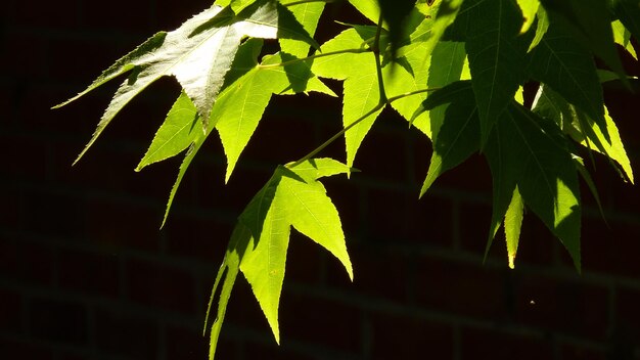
The depth at the maple-shaped leaf at (232, 108) is 974 millimetres.
